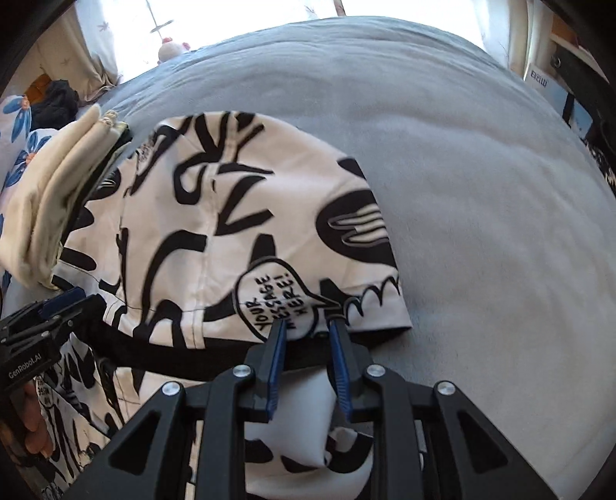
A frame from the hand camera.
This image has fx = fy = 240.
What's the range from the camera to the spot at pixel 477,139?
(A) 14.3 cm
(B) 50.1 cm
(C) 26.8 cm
(A) 14.3 cm
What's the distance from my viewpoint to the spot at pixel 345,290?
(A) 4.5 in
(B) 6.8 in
(A) 4.5 in
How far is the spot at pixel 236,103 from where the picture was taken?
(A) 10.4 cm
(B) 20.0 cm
(B) 20.0 cm
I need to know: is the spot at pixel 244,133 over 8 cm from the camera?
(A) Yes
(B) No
(A) Yes
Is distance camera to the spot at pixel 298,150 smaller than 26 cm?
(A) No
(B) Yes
(B) Yes
